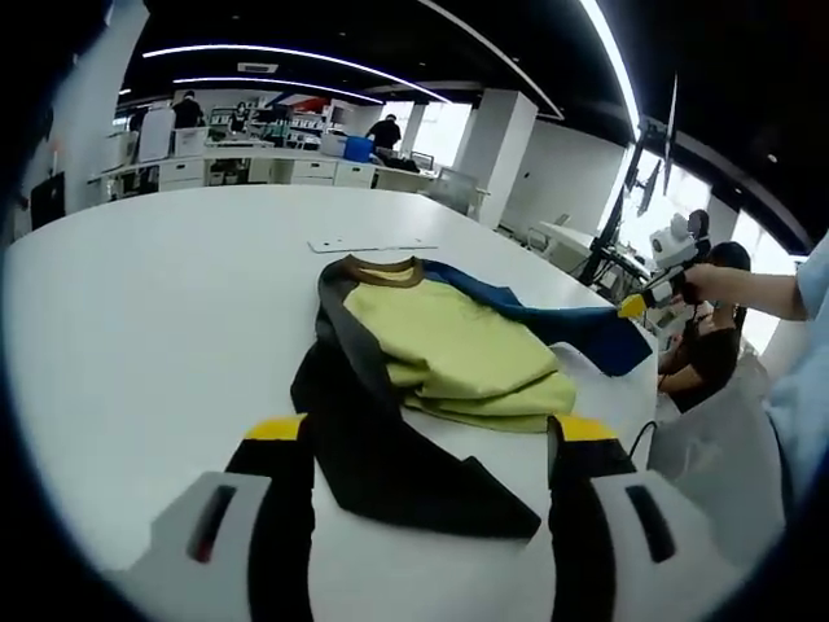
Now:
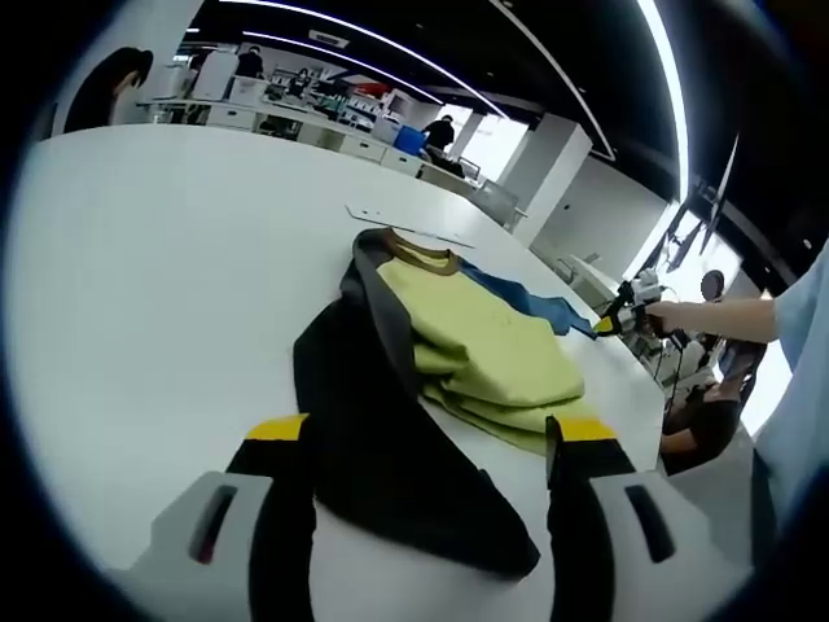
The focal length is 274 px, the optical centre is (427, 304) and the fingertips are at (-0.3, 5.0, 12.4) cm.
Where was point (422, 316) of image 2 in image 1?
[389, 339]
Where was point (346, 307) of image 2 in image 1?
[323, 347]
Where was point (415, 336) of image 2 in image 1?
[385, 357]
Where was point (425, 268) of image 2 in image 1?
[391, 285]
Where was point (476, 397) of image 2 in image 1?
[449, 397]
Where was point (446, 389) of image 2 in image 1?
[421, 396]
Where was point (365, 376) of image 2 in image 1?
[351, 402]
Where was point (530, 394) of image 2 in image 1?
[501, 383]
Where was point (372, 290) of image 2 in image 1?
[340, 326]
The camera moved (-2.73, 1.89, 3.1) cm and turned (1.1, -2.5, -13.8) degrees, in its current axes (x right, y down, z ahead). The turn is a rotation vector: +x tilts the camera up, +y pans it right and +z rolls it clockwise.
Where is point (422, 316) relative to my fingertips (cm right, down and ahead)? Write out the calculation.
In image 1: (389, 339)
Lens distortion: small
Corrected for the turn = (389, 339) rotated by (-1.1, 2.5, 13.8) degrees = (393, 335)
Disparity in x = 393 - 422 = -29 px
Pixels from centre = 393 - 427 = -34 px
Depth = (focal length * move right - pixels from centre * move ahead) / disparity = (274 * (-2.73) - (-34) * 3.1) / (-29) = (-748.02 - (-105.4)) / (-29) = -642.62 / (-29) = 22.2 cm
Right of the camera = (x - centre x) * depth / focal length = (422 - 427) * 22.2 / 274 = -0.4 cm
Down from the camera = (y - centre y) * depth / focal length = (316 - 304) * 22.2 / 274 = 1.0 cm
Offset = (right, down, depth) - fingertips = (-0.4, 1.0, 22.2) - (-0.3, 5.0, 12.4) = (-0.1, -4.0, 9.8) cm
Between the fingers? no
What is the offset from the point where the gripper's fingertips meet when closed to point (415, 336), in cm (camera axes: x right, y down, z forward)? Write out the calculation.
In image 1: (385, 357)
Lens distortion: small
Corrected for the turn = (385, 357) rotated by (-1.1, 2.5, 13.8) degrees = (385, 352)
Disparity in x = 385 - 415 = -30 px
Pixels from centre = 385 - 427 = -42 px
Depth = (focal length * move right - pixels from centre * move ahead) / disparity = (274 * (-2.73) - (-42) * 3.1) / (-30) = (-748.02 - (-130.2)) / (-30) = -617.82 / (-30) = 20.6 cm
Right of the camera = (x - centre x) * depth / focal length = (415 - 427) * 20.6 / 274 = -0.9 cm
Down from the camera = (y - centre y) * depth / focal length = (336 - 304) * 20.6 / 274 = 2.4 cm
Offset = (right, down, depth) - fingertips = (-0.9, 2.4, 20.6) - (-0.3, 5.0, 12.4) = (-0.6, -2.6, 8.2) cm
Between the fingers? no
